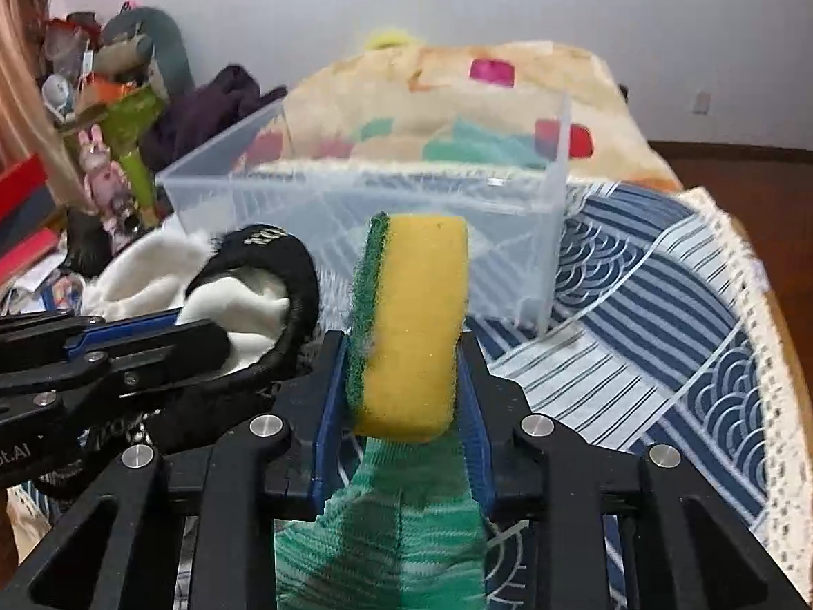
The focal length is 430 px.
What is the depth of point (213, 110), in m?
0.779
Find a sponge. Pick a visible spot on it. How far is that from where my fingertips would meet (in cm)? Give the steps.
Where the fingertips would meet: at (400, 361), depth: about 12.9 cm
Sponge: at (416, 322), depth: about 10.5 cm
Ahead = object depth - fingertip depth = 10.5 - 12.9 = -2.4 cm
Right of the fingertips: about 0.4 cm
Down from the fingertips: about -1.7 cm
Total distance = sqrt(ahead^2 + right^2 + down^2) = sqrt((-2.4)^2 + 0.4^2 + (-1.7)^2) = 3.0 cm
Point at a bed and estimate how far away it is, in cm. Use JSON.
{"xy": [649, 282], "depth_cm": 20.8}
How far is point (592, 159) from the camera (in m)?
0.507
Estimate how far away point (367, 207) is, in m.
0.198
